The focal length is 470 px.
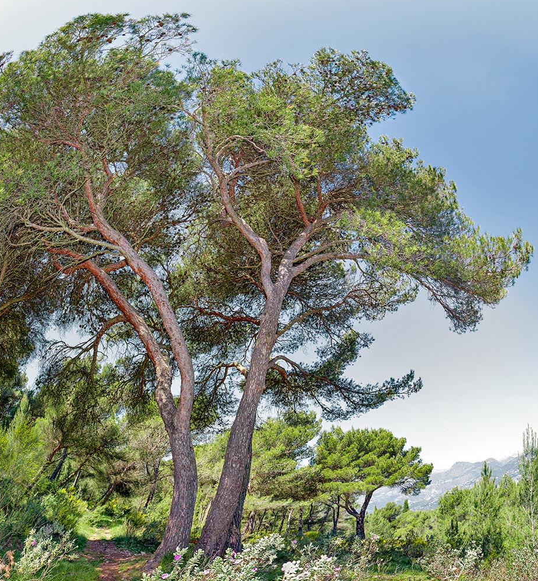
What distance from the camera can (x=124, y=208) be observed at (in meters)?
8.45

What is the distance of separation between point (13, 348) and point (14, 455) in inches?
165

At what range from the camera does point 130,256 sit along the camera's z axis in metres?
7.45

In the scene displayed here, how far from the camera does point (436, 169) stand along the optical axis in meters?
9.03

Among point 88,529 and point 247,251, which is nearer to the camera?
point 247,251

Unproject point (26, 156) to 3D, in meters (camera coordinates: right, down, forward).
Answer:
(-3.56, -1.97, 6.92)

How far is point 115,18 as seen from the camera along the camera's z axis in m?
6.67

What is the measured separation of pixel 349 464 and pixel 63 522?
1100 cm

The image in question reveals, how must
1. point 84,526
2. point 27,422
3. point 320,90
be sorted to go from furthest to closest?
point 84,526
point 320,90
point 27,422

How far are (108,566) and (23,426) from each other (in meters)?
3.00

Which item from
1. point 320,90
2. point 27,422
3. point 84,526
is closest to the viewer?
point 27,422

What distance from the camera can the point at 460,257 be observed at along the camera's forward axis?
27.2 feet

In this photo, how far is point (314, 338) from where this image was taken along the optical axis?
10254mm

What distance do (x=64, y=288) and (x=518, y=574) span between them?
29.3ft

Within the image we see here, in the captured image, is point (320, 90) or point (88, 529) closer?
point (320, 90)

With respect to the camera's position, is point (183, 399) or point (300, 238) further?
point (300, 238)

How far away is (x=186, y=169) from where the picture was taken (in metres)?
8.78

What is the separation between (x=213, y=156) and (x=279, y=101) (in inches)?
63.5

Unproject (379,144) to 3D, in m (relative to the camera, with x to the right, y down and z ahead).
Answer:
(2.12, -2.81, 9.14)

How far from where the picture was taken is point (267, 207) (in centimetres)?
945

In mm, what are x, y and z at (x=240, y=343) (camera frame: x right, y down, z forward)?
(-632, 1183, 10405)

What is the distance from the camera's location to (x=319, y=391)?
32.4 feet

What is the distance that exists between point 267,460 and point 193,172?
376 inches
